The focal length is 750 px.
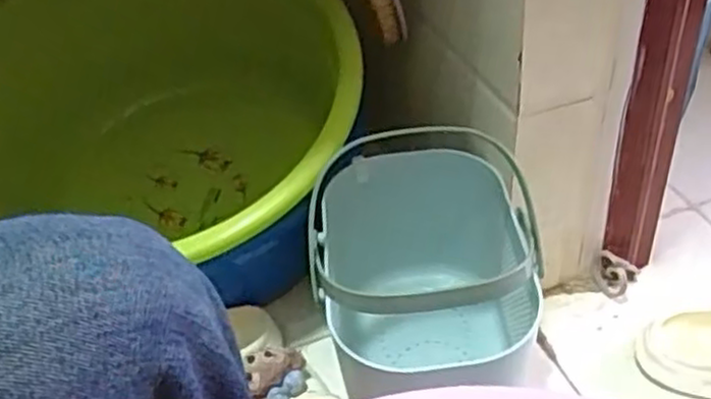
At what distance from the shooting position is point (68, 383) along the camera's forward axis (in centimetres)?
29.8

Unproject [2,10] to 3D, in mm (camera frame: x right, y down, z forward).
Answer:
(-450, -241, 1030)

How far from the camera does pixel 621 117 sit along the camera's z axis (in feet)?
2.387

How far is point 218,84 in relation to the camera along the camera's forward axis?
0.994m

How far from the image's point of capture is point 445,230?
87.7cm

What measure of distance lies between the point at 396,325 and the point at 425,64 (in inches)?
11.54

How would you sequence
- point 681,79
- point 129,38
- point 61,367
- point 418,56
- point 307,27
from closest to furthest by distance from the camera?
point 61,367 → point 681,79 → point 418,56 → point 307,27 → point 129,38

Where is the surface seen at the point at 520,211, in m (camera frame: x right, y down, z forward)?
(0.166, 0.012, 0.742)

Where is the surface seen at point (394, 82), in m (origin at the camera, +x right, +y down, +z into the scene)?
(0.045, -0.129, 0.841)

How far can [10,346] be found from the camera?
294 mm

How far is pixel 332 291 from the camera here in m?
0.636

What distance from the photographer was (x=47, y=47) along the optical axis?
103.0 cm

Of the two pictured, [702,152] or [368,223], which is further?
[702,152]

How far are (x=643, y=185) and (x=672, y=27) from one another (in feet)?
0.562

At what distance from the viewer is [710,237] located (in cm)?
91.1

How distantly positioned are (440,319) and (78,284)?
22.57 inches

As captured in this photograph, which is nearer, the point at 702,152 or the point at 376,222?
the point at 376,222

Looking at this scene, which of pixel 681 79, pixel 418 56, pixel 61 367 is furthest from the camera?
pixel 418 56

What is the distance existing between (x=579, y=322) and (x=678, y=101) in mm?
267

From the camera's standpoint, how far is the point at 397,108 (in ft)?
2.760

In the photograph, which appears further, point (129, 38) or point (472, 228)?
point (129, 38)

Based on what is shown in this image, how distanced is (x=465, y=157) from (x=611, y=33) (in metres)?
0.200

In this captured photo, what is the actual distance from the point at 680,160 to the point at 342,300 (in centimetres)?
62.0
